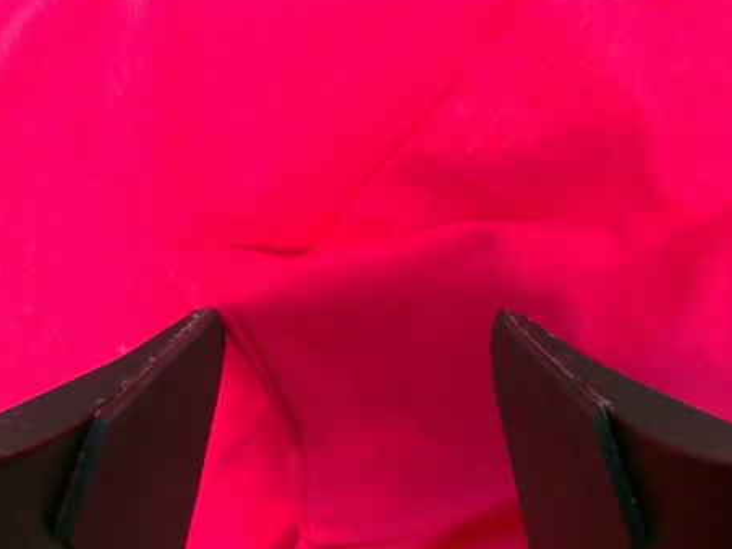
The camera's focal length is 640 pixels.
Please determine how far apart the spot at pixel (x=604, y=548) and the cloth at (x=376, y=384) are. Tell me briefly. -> Estimated: 110 mm.
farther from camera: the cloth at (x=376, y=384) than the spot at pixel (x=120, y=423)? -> Yes
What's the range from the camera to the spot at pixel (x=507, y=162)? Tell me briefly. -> That's 187 mm.
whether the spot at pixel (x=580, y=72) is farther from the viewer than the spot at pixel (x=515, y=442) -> Yes
